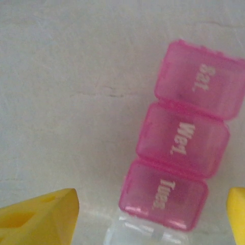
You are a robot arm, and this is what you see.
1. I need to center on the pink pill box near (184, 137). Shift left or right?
The answer is right.
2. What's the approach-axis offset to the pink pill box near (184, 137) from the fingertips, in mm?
11 millimetres or so.
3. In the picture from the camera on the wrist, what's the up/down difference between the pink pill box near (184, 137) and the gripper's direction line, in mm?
Offset is 26 millimetres up.
